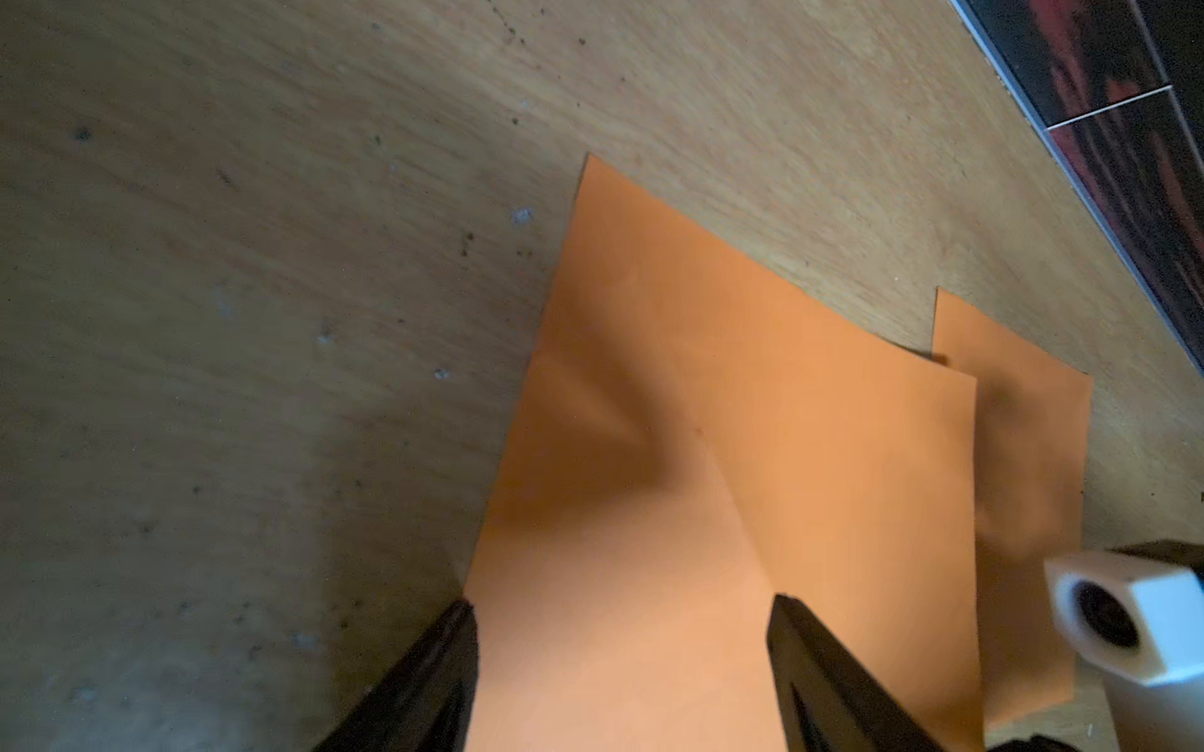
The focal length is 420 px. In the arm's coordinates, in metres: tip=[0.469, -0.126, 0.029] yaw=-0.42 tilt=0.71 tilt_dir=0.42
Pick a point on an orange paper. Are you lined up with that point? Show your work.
Orange paper: pixel (716, 424)
Where the gripper would land if lowered vertically: (579, 585)
Gap right in the image ≈ 0.047 m
Gap up in the image ≈ 0.040 m
Image right, in the arm's axes = (cos(yaw), sin(yaw)) = (cos(-0.42), sin(-0.42)) = (0.913, -0.408)
Image up, in the arm's axes = (-sin(yaw), cos(yaw)) = (0.408, 0.913)
Move = gap right × image right + gap up × image up = 0.047 × (0.913, -0.408) + 0.040 × (0.408, 0.913) = (0.059, 0.017) m
New position = tip + move = (0.469, -0.126) + (0.059, 0.017) = (0.528, -0.109) m
Distance to move = √(0.059² + 0.017²) = 0.061 m
Lined up (within 0.02 m)? 0.061 ≥ 0.02, so no
